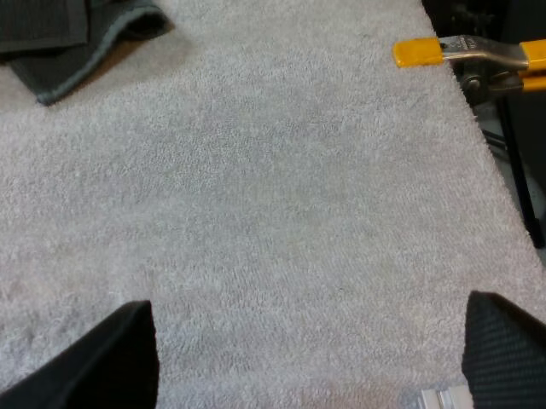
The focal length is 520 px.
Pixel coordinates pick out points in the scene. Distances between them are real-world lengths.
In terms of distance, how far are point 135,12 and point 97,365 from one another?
0.315 m

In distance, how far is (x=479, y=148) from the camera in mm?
294

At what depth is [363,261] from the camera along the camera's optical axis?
26.9cm

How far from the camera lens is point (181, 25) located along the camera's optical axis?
36.3 cm

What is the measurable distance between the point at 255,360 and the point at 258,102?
16.0 centimetres

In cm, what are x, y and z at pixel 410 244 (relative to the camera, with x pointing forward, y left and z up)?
(27.0, -6.8, -1.7)

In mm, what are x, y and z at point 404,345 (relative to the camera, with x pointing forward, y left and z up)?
(240, -58, -62)

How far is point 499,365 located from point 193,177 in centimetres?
23.1

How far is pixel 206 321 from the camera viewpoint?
0.259m

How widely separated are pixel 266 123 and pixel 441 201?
4.43 inches

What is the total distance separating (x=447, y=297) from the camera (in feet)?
0.824

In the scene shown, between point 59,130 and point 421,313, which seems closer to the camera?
point 421,313

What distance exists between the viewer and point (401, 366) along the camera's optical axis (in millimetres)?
232

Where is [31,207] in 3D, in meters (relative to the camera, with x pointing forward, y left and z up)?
(0.301, 0.143, 0.002)

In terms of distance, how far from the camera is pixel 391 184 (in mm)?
287

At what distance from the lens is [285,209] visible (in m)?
0.286

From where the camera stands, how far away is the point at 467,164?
289mm

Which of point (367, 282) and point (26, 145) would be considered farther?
point (26, 145)

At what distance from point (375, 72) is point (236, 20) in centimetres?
10.5

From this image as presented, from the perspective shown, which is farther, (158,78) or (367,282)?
(158,78)

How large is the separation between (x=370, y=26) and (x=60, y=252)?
239 mm
